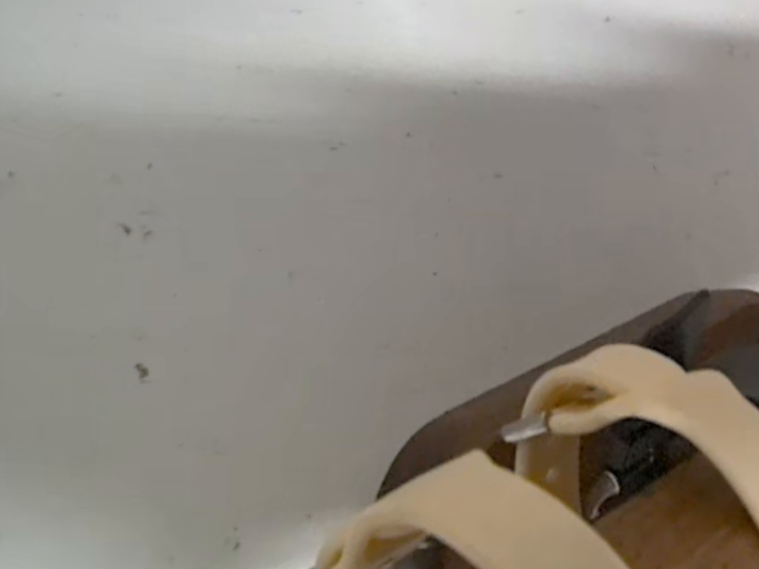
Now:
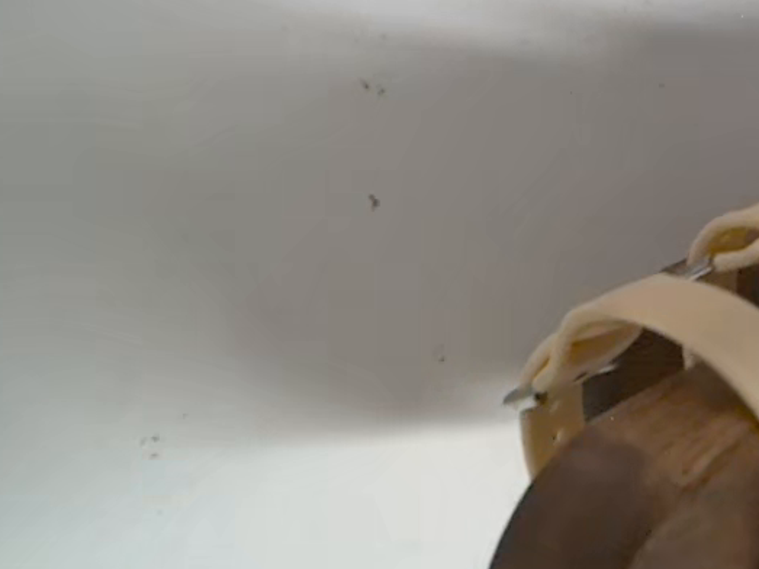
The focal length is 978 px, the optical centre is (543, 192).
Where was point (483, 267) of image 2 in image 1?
[285, 424]
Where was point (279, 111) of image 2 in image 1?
[6, 277]
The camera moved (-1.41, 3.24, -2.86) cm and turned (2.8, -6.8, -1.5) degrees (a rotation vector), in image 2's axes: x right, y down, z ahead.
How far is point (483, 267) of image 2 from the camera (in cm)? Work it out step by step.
Match in image 1: (285, 424)
Lens distortion: small, but non-square pixels can throw off triangulation
Depth by eye: about 20.9 cm
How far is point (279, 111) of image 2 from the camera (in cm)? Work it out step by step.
Match in image 1: (6, 277)
Lens distortion: small
Without the rotation = (6, 277) rotated by (-2.8, 6.8, 1.5) degrees = (144, 307)
Shift in y = 307 - 111 = 196 px
Pixels from centre = 307 - 192 = 115 px
Depth = (focal length * move down - pixels from centre * move ahead) / shift = (978 * 3.24 - 115 * (-2.86)) / 196 = (3168.72 - (-328.9)) / 196 = 3497.62 / 196 = 17.8 cm
